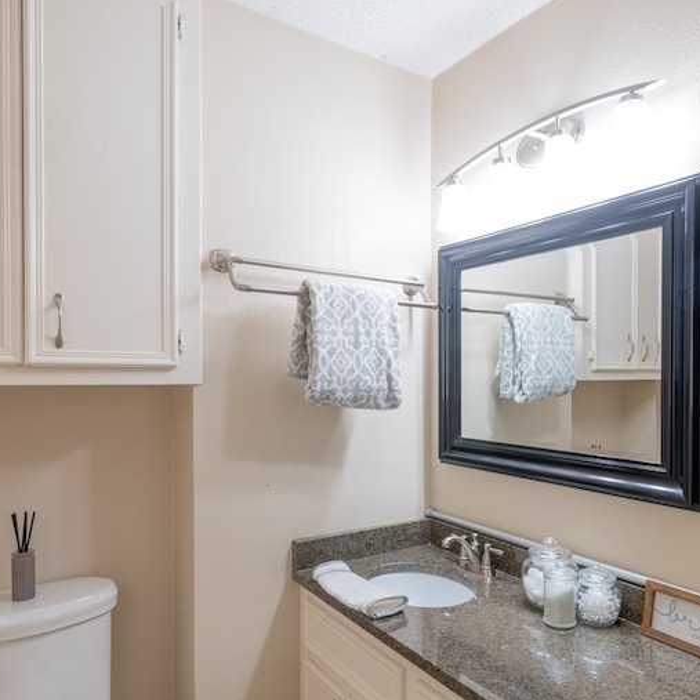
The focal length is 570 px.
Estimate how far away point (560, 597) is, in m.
1.295
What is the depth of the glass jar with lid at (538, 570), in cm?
138.8
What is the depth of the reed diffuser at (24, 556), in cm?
141.7
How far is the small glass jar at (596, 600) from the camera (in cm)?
129.7
